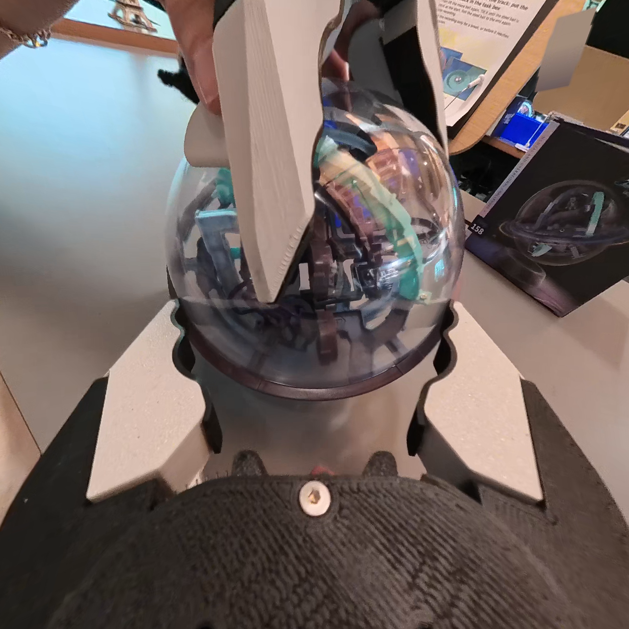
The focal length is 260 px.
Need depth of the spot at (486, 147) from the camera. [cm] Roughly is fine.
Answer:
141
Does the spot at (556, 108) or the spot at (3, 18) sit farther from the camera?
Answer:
spot at (556, 108)
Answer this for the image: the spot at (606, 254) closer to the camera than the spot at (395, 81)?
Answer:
nope
